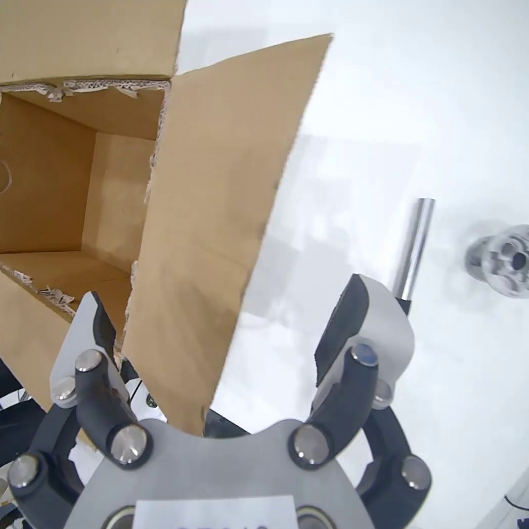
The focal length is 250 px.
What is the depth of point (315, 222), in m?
0.287
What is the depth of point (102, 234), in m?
0.429
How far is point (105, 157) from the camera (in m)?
0.409
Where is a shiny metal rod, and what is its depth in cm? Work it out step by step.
Location: (406, 280)
Edges: (401, 299), (426, 198)
Apparent size = √((426 − 401)² + (299 − 198)²) = 104 px
Physical size ≈ 10.6 cm
Depth = focal length × physical size / apparent size = 250 × 10.6 / 104 = 25.5 cm
